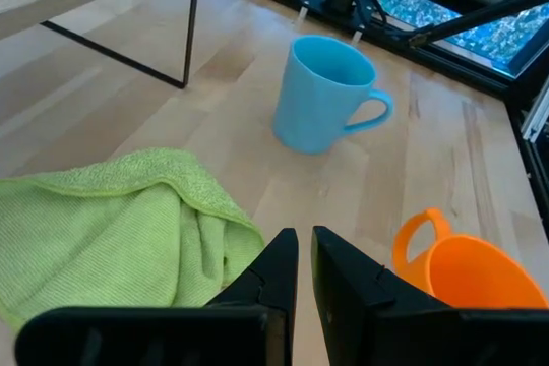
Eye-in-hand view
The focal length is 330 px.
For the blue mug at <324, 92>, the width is 4.6 inches.
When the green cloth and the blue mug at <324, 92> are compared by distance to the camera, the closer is the green cloth.
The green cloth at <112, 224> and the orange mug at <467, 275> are 10.0 inches apart.
